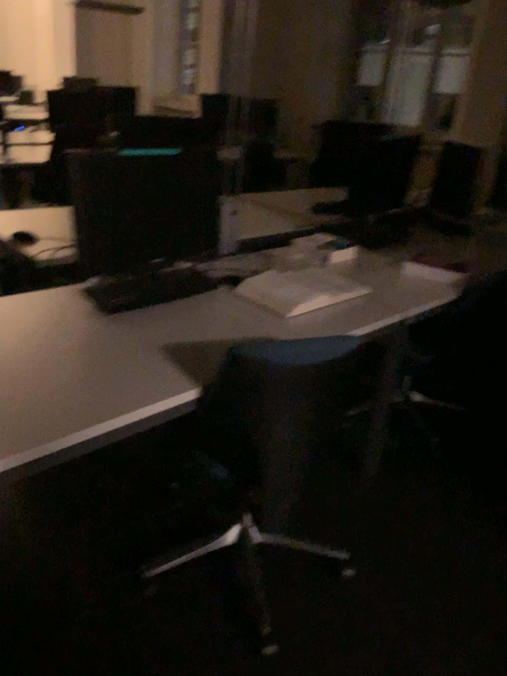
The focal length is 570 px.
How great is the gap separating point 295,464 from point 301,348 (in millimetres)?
346

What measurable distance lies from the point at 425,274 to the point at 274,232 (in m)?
0.62

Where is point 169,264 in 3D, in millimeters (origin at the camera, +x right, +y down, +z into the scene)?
(-280, -223, 1898)

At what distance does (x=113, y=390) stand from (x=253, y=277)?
2.77 ft

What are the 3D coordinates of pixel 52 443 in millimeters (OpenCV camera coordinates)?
(-391, 221, 1106)

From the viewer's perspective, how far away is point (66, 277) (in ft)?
7.24

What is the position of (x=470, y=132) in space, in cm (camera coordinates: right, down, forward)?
(110, -101, 287)

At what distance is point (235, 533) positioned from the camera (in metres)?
1.80

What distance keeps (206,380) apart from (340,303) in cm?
63

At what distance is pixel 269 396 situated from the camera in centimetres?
134

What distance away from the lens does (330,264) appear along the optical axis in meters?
2.15

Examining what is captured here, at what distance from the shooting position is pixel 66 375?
1.32 m

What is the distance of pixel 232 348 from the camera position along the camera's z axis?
136cm

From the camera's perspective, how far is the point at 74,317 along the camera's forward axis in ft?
5.28

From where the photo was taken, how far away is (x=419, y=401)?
273 centimetres

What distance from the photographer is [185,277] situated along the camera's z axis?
1.88 meters
